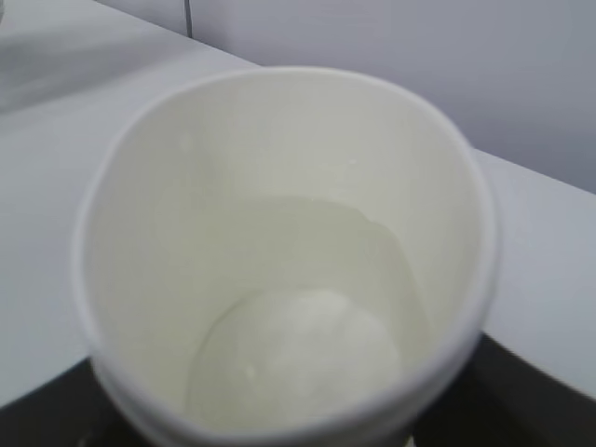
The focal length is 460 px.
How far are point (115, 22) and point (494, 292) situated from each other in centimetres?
41.0

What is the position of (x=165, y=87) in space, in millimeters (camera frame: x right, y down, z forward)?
(-96, -85, 326)

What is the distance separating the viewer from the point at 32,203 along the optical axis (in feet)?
0.722

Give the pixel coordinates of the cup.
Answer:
(280, 186)

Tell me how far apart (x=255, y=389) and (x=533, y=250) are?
0.134 m

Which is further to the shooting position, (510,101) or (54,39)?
(54,39)

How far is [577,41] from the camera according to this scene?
233mm

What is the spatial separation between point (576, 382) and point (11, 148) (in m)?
0.290

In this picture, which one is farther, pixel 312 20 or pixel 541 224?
pixel 312 20

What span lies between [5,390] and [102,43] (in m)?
0.322

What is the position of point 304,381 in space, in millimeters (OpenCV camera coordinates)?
(2, 56, 146)

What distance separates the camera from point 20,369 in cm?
15.1

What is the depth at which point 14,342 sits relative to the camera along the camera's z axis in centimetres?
15.9

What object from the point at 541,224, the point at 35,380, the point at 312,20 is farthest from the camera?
the point at 312,20

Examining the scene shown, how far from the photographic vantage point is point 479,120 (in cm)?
28.5

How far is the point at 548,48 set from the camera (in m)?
0.243

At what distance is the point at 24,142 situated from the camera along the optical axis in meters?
0.265

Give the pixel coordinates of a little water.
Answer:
[298, 354]

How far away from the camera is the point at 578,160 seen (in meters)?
0.259
